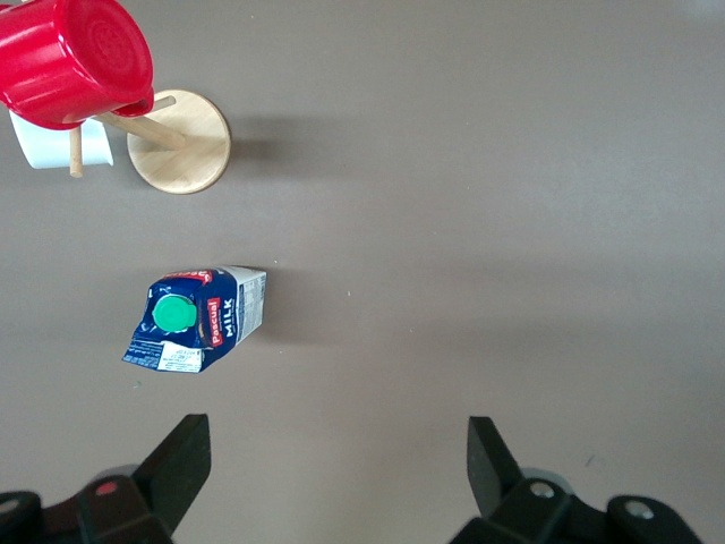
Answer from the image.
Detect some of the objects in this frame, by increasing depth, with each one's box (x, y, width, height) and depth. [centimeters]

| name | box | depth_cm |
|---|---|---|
| red mug | [0, 0, 153, 129] | 25.0 |
| blue milk carton | [123, 266, 143, 107] | 37.9 |
| white mug | [9, 111, 104, 58] | 39.2 |

